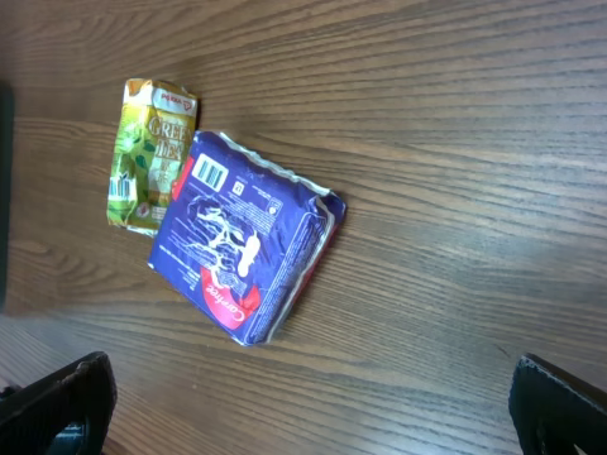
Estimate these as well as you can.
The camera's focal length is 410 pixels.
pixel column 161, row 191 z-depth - 0.38 m
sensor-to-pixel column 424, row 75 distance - 0.29 m
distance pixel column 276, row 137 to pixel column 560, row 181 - 0.22 m
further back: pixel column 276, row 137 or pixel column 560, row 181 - Pixel column 276, row 137
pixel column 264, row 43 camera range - 0.36 m
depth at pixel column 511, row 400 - 0.10 m
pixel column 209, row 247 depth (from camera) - 0.31 m
